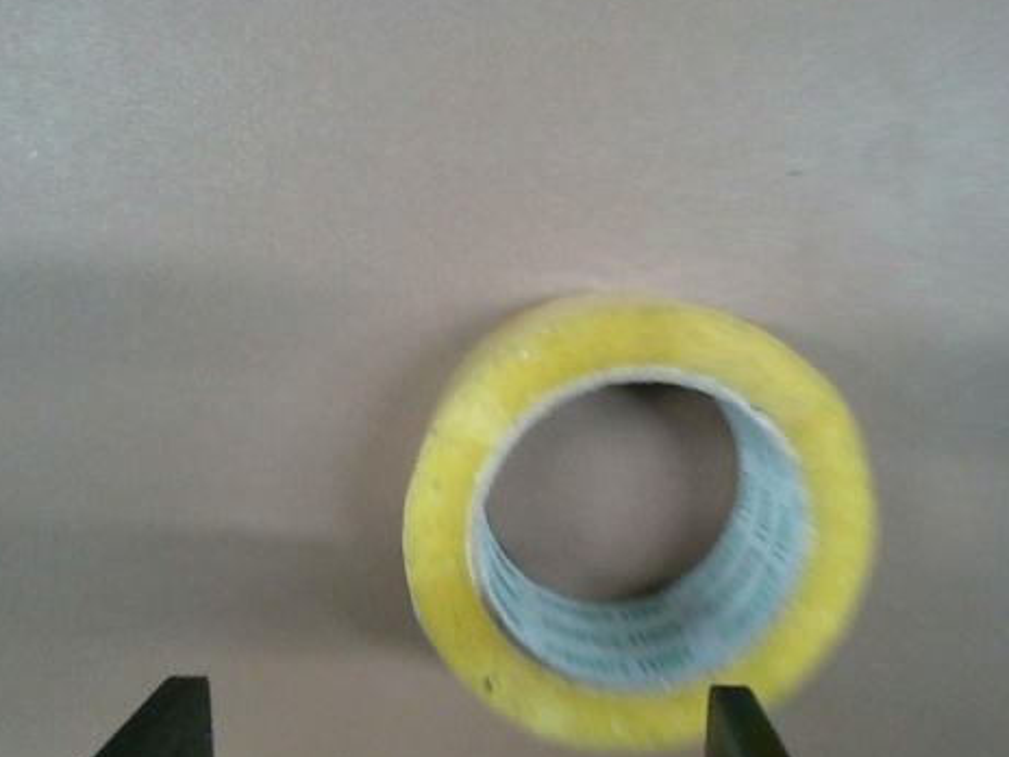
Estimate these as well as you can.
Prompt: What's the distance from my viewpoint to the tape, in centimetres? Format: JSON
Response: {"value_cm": 20.8}

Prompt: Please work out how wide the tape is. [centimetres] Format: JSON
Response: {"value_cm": 10.5}

